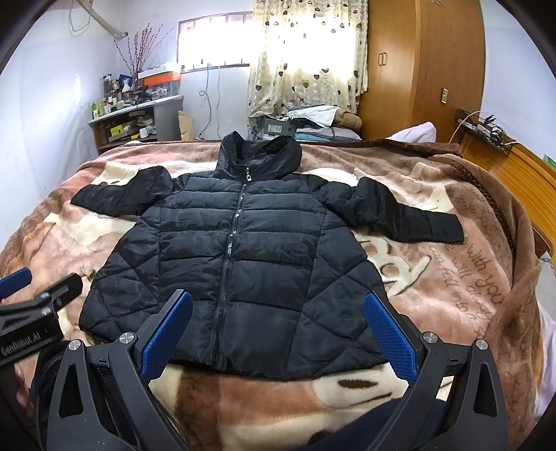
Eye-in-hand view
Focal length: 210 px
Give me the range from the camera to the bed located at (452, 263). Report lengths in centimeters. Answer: 39.3
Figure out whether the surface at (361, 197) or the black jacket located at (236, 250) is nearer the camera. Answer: black jacket located at (236, 250)
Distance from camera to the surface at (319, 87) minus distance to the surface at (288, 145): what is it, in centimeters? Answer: 78.3
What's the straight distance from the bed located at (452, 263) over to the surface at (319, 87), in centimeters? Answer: 160.7
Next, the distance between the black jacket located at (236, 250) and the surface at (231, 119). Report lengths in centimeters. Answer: 161.0
